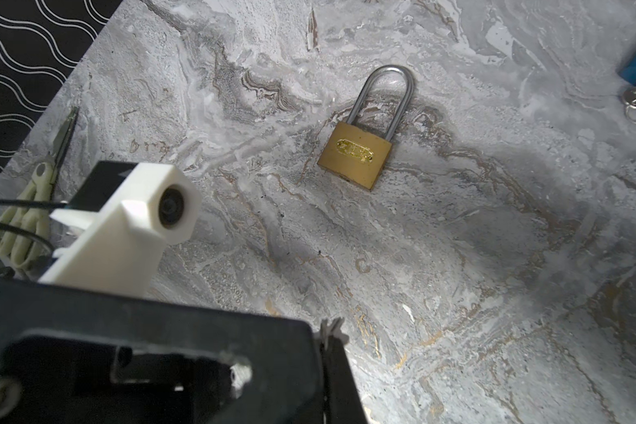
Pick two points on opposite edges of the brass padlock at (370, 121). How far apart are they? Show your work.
Actual size ≈ 11.7 cm
Edges: (343, 177), (399, 65)
Apparent size = sqrt((399 - 343)^2 + (177 - 65)^2) = 125 px
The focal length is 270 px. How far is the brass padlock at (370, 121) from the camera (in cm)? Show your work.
Depth = focal length * actual size / apparent size = 270 * 11.7 / 125 = 25.3 cm
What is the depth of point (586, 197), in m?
0.21
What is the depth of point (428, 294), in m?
0.23
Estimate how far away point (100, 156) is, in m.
0.34
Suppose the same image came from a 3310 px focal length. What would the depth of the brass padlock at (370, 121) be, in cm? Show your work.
Depth = focal length * actual size / apparent size = 3310 * 11.7 / 125 = 309.8 cm
